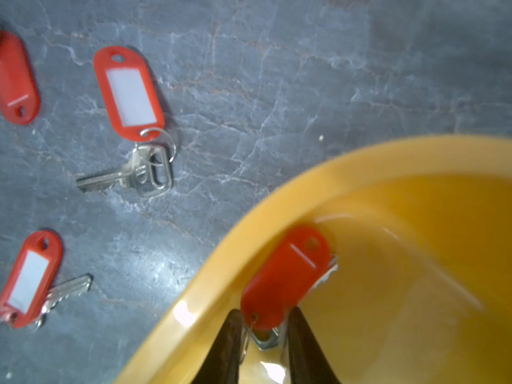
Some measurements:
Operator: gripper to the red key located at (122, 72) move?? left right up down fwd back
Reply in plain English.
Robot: About 69 mm to the left, 89 mm up and 53 mm forward.
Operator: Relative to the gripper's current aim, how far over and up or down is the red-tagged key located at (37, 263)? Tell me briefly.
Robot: Roughly 121 mm to the left and 6 mm up.
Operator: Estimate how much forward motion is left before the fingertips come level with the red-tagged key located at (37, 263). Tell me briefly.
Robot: 22 mm along the approach axis.
